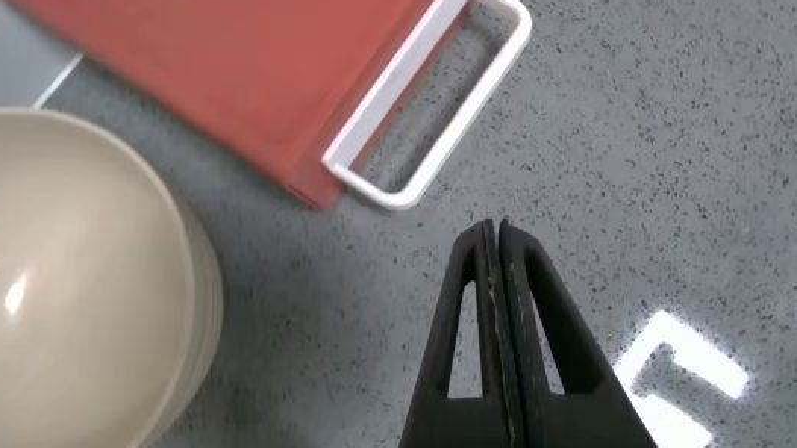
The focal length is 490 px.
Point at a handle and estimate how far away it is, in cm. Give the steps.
Pixel: (337, 152)
Edges: (390, 63), (472, 120)
Apparent size = √((472 − 390)² + (120 − 63)²) = 100 px
Physical size ≈ 5.7 cm
Depth = focal length × physical size / apparent size = 490 × 5.7 / 100 = 27.9 cm
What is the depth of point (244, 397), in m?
0.314
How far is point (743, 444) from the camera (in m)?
0.300
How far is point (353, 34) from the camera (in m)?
0.259
